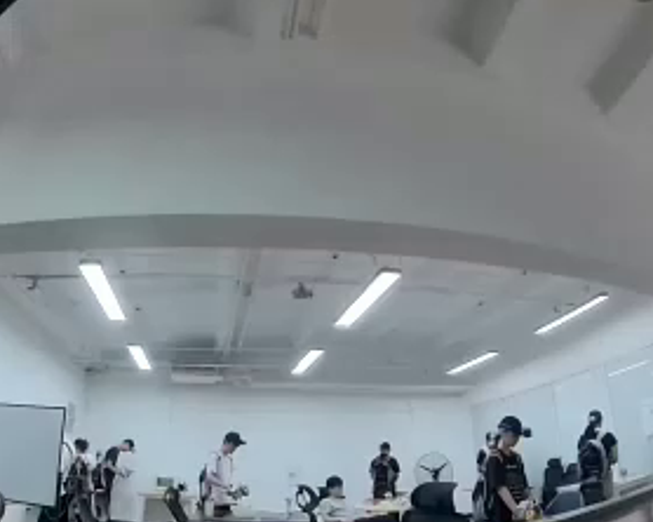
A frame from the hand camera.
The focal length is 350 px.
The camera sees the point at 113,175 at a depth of 127cm.
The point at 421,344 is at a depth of 680cm.
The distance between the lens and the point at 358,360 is 623cm.
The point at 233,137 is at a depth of 153cm.
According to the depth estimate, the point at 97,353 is 471cm from the camera.
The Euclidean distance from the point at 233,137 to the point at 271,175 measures 26cm.
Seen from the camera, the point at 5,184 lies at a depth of 111cm.
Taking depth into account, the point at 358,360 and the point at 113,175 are 555cm apart.
